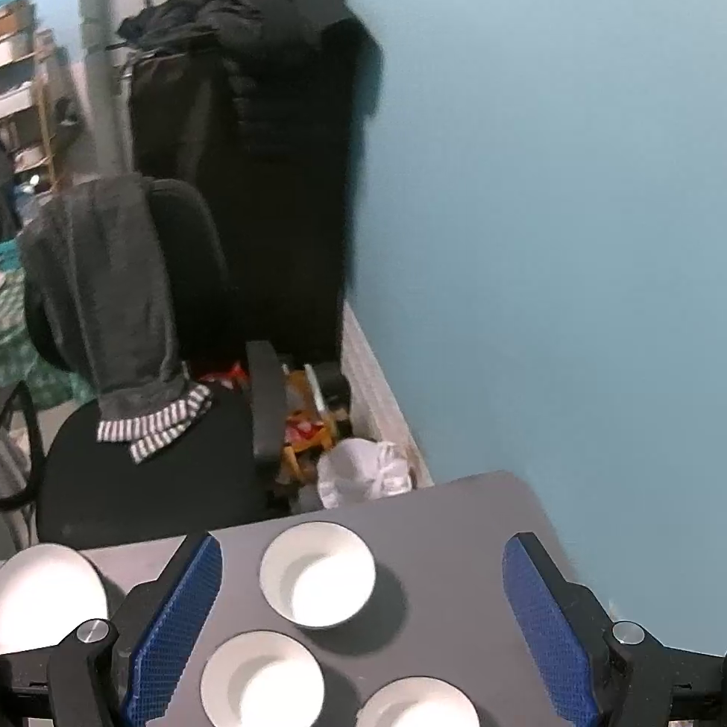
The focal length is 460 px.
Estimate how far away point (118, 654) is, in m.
0.066
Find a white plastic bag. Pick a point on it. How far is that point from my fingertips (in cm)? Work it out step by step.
Where the fingertips would meet: pixel (367, 550), depth: about 12.9 cm
White plastic bag: pixel (359, 469), depth: about 95.6 cm
Forward = object depth - fingertip depth = 95.6 - 12.9 = 82.7 cm
Right of the fingertips: about -1.0 cm
Down from the fingertips: about 5.8 cm
Distance = sqrt(forward^2 + right^2 + down^2) = sqrt(82.7^2 + (-1.0)^2 + 5.8^2) = 82.9 cm
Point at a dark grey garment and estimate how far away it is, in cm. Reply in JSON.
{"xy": [90, 250], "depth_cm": 68.9}
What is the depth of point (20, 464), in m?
1.180
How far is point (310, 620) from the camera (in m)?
0.434
